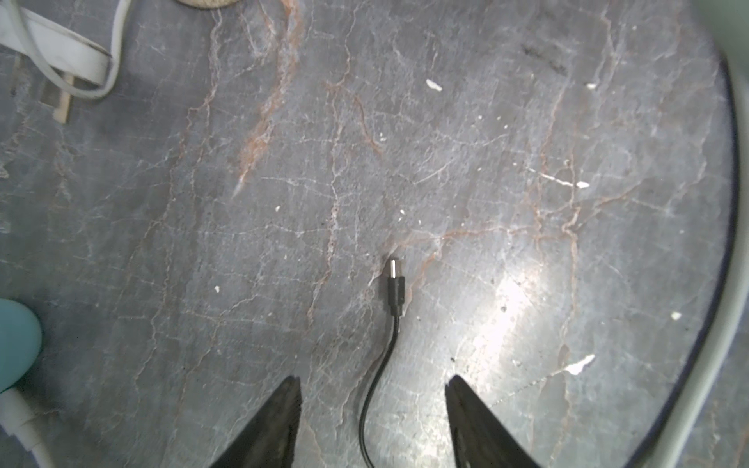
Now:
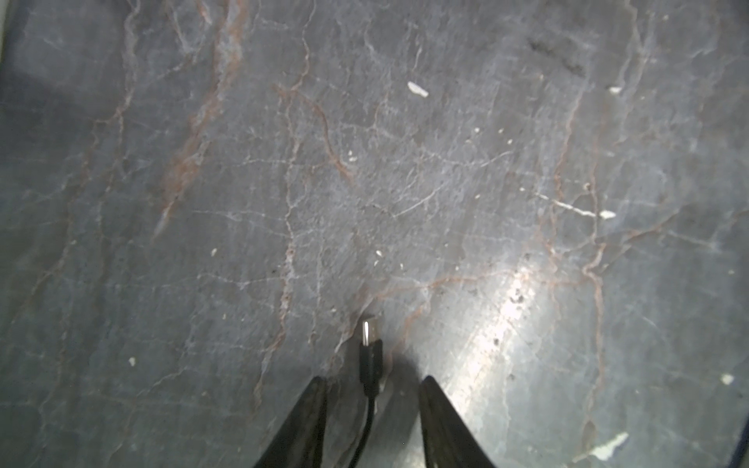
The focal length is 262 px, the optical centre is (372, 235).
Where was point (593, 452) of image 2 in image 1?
[567, 368]
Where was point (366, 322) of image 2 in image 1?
[393, 260]
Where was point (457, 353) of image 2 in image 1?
[461, 289]
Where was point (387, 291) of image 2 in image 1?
[408, 241]
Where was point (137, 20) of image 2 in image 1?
[220, 32]
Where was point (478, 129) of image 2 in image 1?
[480, 116]
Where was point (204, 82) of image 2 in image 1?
[270, 79]
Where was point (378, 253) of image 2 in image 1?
[402, 211]
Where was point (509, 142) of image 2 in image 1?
[505, 126]
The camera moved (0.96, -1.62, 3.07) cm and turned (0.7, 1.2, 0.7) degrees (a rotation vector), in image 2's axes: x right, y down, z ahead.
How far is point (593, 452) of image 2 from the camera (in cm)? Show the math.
Match in image 1: (567, 368)
Lens distortion: small, but non-square pixels can throw off triangulation
Depth by eye ~ 10.1 cm
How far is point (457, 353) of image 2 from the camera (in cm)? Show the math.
Match in image 1: (461, 289)
Lens distortion: small, but non-square pixels can throw off triangulation
Depth by eye ~ 10.0 cm
